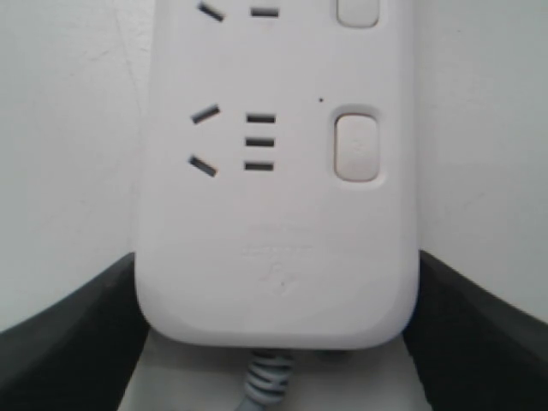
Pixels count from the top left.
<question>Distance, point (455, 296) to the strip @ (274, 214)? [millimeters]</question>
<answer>43</answer>
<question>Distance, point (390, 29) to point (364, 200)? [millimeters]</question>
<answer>47</answer>
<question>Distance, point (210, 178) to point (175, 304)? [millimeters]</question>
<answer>30</answer>
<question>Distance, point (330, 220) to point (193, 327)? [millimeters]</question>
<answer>41</answer>
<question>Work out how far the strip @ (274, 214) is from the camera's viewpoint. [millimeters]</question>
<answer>102</answer>
